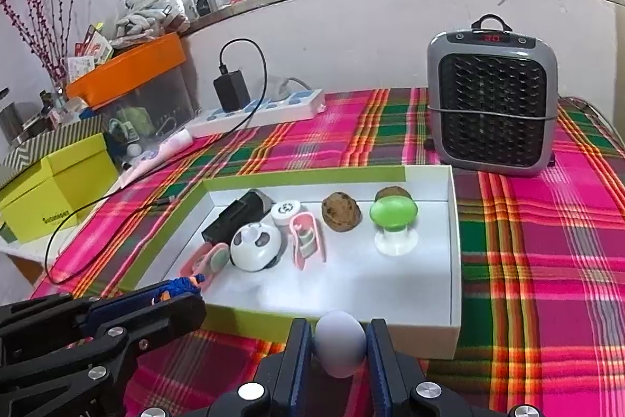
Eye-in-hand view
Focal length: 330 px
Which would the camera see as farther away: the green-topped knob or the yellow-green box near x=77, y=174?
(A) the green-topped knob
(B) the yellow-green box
(B) the yellow-green box
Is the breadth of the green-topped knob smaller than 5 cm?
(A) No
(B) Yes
(B) Yes
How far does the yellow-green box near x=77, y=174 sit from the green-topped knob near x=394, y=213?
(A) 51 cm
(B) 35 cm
(A) 51 cm
